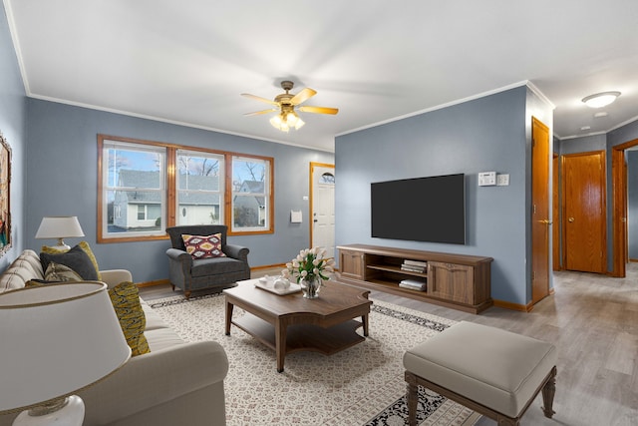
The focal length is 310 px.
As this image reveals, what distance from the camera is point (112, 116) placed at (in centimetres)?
438

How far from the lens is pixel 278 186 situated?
6.18 meters

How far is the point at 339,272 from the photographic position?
5.05 meters

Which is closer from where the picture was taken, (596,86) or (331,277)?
(596,86)

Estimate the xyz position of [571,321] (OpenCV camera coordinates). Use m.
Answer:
(2.57, 1.10, 3.20)

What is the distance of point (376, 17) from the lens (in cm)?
229

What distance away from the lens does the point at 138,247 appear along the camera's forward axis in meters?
4.57

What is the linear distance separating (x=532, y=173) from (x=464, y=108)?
112cm

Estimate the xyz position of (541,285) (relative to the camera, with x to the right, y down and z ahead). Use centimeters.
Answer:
(275, 90, 388)

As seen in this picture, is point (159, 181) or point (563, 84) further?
point (159, 181)

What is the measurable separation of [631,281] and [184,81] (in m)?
6.97

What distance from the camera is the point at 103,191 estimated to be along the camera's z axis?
4.35m

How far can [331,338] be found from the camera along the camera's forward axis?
248cm

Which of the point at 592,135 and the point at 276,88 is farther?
the point at 592,135

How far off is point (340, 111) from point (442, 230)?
7.00 ft

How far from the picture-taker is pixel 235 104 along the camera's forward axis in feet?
13.6

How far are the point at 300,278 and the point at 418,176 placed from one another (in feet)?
8.74

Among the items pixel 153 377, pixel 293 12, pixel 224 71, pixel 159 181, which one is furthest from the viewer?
pixel 159 181

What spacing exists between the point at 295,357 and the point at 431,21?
9.00 ft

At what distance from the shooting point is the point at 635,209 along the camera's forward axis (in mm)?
7020

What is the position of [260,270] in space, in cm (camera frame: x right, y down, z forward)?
(-107, 106, 575)

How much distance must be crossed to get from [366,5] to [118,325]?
92.6 inches

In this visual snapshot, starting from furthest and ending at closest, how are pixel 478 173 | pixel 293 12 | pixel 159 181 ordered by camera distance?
pixel 159 181
pixel 478 173
pixel 293 12
